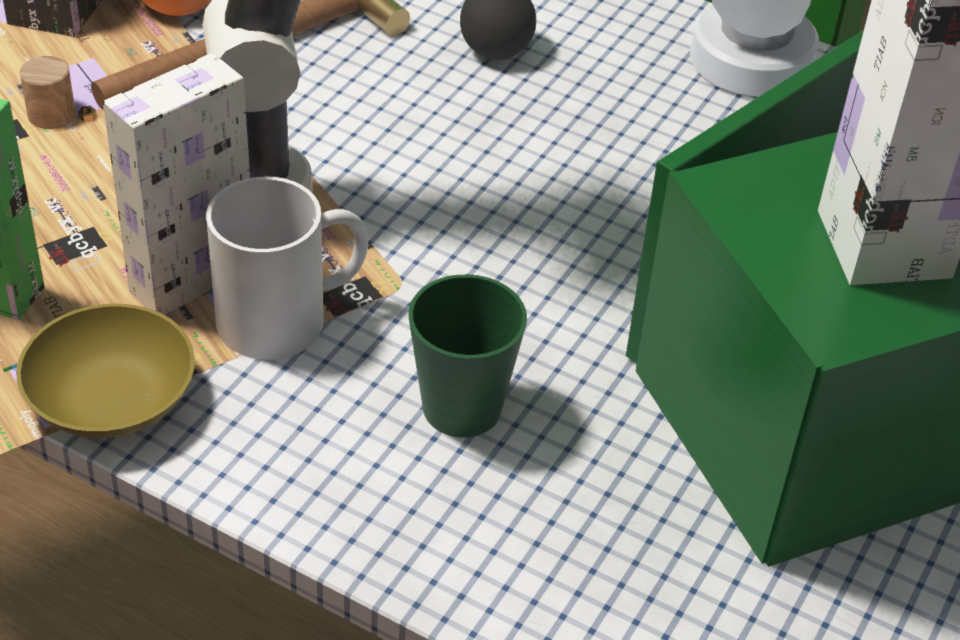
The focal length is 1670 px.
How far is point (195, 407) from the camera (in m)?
1.156
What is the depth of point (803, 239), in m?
1.030
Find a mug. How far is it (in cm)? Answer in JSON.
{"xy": [278, 281], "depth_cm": 113.9}
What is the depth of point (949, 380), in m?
1.014
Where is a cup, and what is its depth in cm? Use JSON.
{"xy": [465, 329], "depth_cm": 115.6}
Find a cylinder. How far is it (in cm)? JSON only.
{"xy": [47, 92], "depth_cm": 133.4}
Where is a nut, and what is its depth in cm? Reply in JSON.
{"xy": [87, 113], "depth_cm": 137.6}
